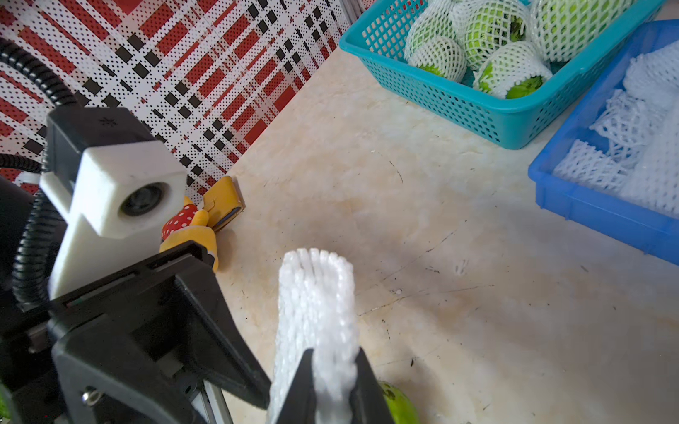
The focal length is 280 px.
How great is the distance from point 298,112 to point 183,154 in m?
0.285

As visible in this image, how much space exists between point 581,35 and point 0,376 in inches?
18.30

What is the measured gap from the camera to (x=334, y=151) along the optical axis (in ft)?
1.650

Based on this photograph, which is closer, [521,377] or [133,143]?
[133,143]

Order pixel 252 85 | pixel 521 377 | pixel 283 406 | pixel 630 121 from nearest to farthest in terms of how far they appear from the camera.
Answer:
pixel 283 406 < pixel 521 377 < pixel 630 121 < pixel 252 85

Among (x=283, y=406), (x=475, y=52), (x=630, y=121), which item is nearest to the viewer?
(x=283, y=406)

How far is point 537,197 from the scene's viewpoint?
300 mm

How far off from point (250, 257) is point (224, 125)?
0.357 metres

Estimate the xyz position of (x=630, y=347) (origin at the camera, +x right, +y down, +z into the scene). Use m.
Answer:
(0.224, 0.098, 0.228)

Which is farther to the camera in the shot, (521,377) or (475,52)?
(475,52)

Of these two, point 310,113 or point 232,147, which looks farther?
point 232,147

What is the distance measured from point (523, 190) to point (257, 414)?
0.393 m

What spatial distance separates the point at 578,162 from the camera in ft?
0.907

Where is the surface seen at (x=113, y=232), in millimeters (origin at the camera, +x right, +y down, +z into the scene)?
(-88, 7, 103)

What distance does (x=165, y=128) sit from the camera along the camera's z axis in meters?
0.585

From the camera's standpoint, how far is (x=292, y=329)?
0.339 ft

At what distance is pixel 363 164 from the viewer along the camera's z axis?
45.3 centimetres

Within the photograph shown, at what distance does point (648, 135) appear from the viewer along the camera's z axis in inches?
10.08

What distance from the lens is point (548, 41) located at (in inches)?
11.62

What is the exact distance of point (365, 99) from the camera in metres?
0.538

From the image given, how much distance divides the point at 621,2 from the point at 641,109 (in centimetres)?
9.2

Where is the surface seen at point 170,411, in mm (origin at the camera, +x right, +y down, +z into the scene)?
(-69, 75, 109)

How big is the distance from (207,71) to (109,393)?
63.4 cm
